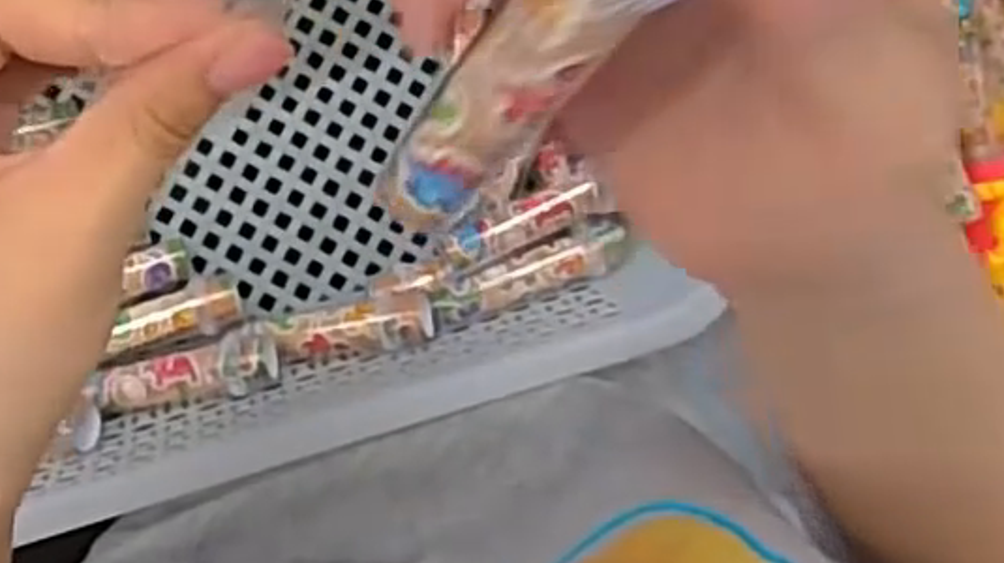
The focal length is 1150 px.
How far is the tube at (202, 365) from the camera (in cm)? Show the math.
Edge pixels: (99, 406), (278, 348)
Real span ≈ 7.3 cm
Apparent span = √((278 - 99)² + (406 - 348)²) = 188 px
Distance = focal length · real span / apparent span = 1150 · 7.3 / 188 = 44.7 cm
